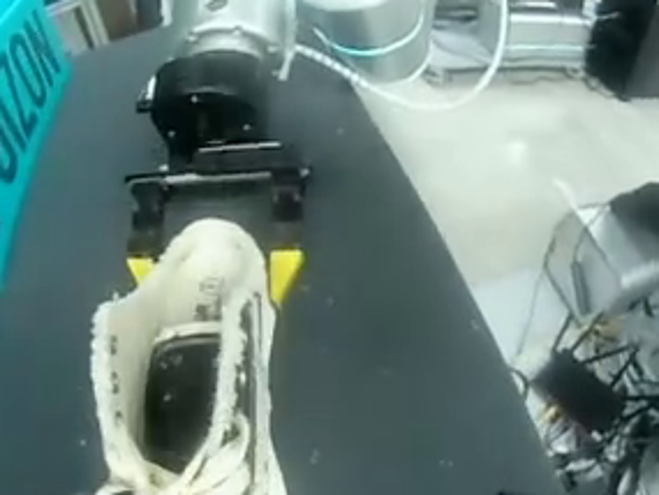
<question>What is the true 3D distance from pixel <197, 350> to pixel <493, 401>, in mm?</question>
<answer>Around 187 mm, point to point.</answer>
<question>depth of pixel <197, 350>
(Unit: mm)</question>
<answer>That's 228 mm.</answer>
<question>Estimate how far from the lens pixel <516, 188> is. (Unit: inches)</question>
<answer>Pixel <516, 188> sits about 57 in away.</answer>
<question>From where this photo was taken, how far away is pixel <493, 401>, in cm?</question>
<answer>About 29 cm from the camera.</answer>
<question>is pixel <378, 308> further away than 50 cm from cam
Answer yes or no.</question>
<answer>No</answer>
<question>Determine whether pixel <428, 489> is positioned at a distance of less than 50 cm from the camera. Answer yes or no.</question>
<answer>Yes</answer>
